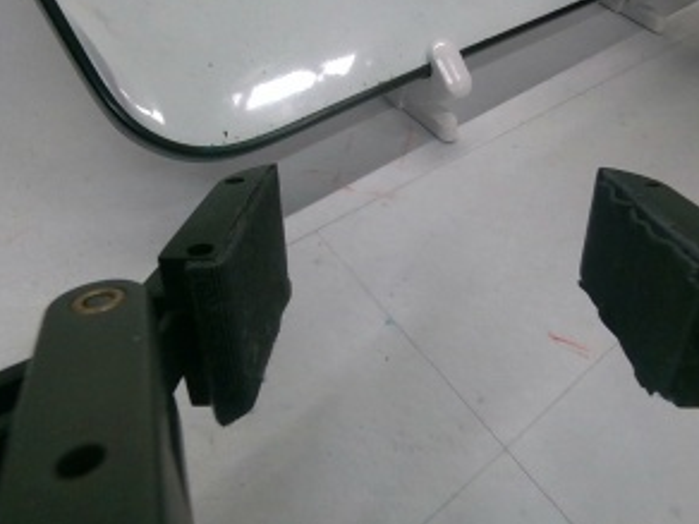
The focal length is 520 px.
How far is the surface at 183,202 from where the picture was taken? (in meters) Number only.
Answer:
0.187
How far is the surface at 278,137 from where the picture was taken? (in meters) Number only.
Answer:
0.167
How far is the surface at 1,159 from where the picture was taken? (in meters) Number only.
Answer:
0.195
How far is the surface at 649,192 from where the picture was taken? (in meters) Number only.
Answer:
0.091
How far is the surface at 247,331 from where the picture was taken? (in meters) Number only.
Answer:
0.085
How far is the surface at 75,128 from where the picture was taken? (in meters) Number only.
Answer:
0.206
